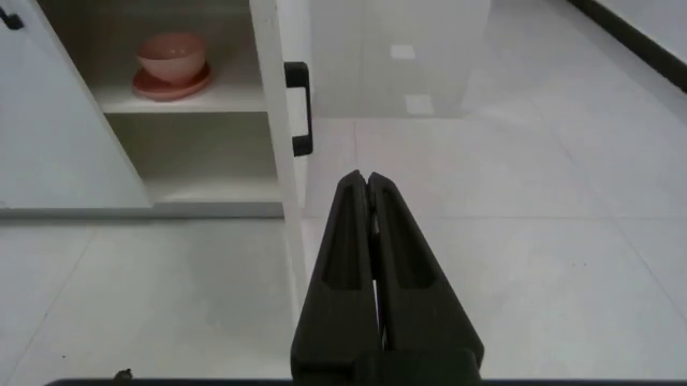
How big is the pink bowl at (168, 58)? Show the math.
Real size ≈ 13.2 cm
Edge pixels: (137, 58), (204, 58)
Size in the image = 204 - 137 = 67 px
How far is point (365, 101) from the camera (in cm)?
133.7
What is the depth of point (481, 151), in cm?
118.2
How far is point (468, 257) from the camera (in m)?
0.904
